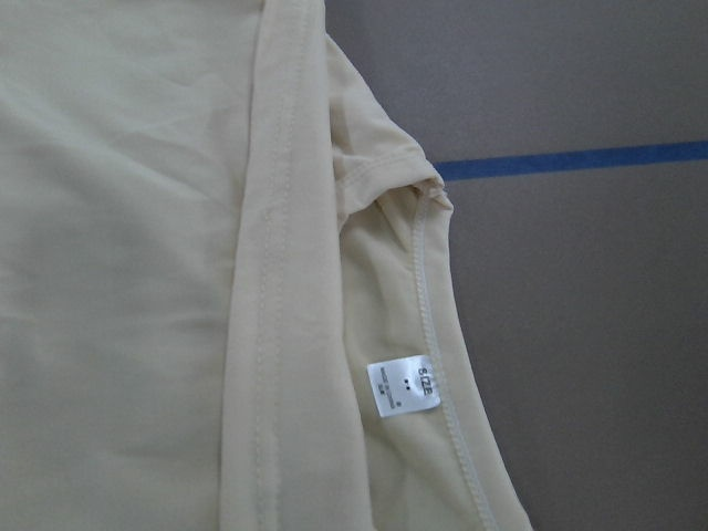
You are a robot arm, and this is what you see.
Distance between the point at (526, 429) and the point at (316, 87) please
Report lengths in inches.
About 6.9 in

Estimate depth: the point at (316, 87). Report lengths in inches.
About 9.5 in

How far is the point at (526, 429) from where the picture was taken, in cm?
About 19.6 cm

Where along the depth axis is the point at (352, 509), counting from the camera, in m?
About 0.177 m

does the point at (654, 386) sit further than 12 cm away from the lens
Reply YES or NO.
YES

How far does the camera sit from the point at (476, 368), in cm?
About 20.4 cm

